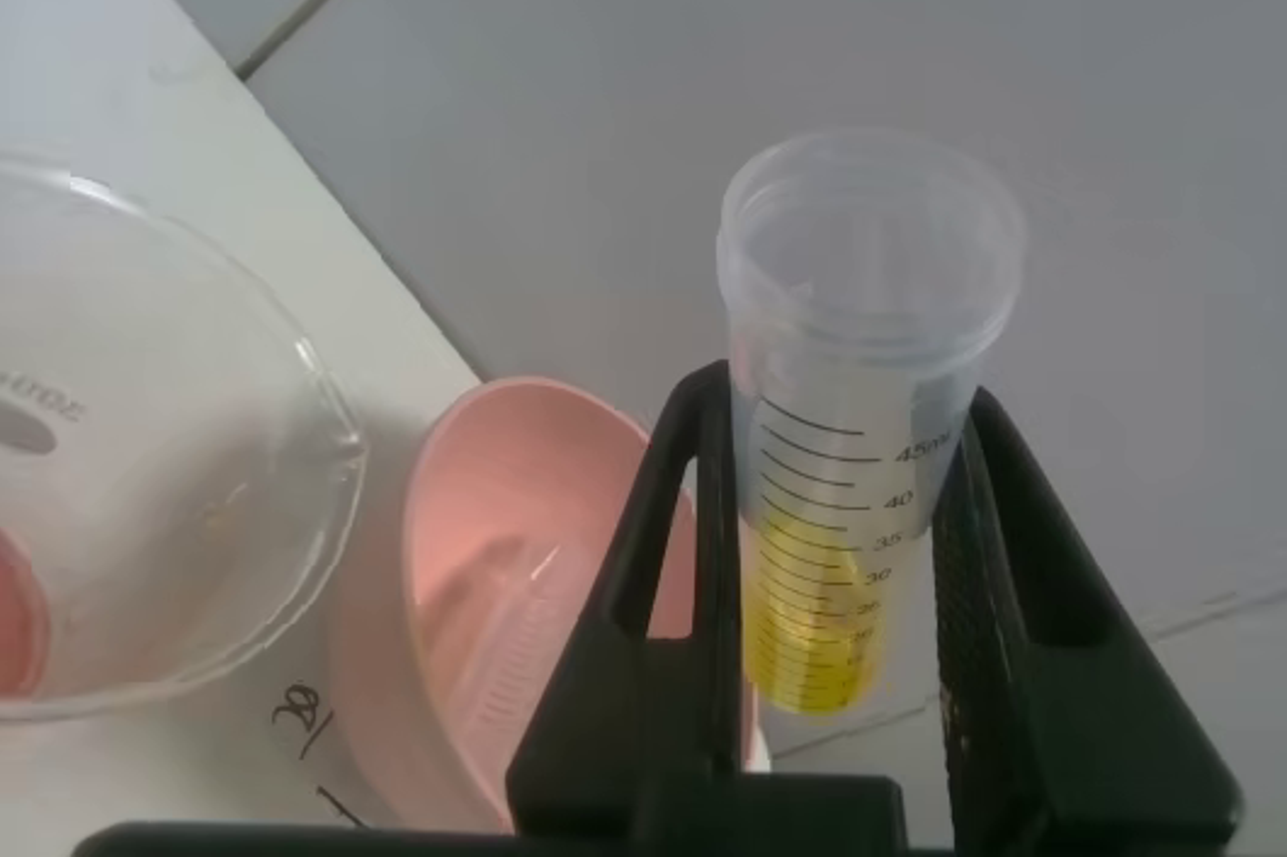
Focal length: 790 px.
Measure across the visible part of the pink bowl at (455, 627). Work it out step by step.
Real size ≈ 12.4 cm
Edges: (388, 799), (539, 379)
Apparent size = √((539 - 388)² + (799 - 379)²) = 446 px
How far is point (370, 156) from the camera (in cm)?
29.9
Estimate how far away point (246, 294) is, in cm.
25.7
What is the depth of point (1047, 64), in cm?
25.7
